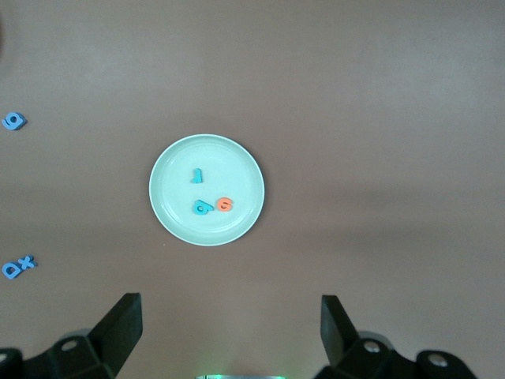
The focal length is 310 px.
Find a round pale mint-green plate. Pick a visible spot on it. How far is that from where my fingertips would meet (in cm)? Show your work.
Where the fingertips would meet: pixel (234, 302), depth ≈ 16.4 cm
Round pale mint-green plate: pixel (230, 171), depth ≈ 54.0 cm
Ahead = object depth - fingertip depth = 54.0 - 16.4 = 37.6 cm
Right of the fingertips ≈ -3.1 cm
Down from the fingertips ≈ -9.3 cm
Straight-line distance = sqrt(ahead^2 + right^2 + down^2) = sqrt(37.6^2 + (-3.1)^2 + (-9.3)^2) = 38.9 cm
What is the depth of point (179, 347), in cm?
63.1
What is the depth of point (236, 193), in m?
0.549
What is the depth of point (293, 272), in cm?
59.3
